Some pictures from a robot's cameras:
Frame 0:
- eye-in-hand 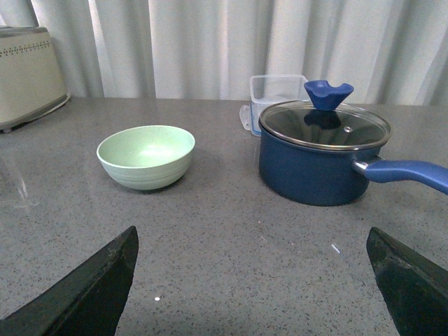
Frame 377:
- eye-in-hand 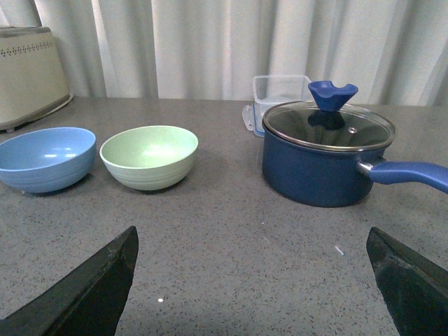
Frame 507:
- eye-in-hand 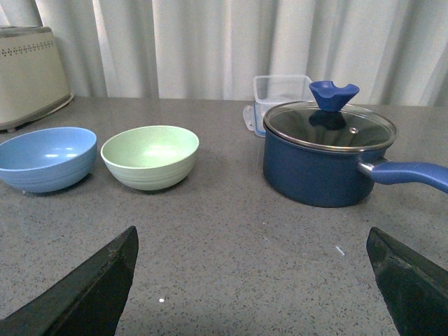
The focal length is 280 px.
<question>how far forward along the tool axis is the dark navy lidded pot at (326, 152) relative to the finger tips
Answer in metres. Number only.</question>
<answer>0.203</answer>
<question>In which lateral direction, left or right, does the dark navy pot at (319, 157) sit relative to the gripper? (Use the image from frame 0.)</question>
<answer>right</answer>
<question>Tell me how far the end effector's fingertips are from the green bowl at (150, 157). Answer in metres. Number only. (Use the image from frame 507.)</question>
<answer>0.373</answer>
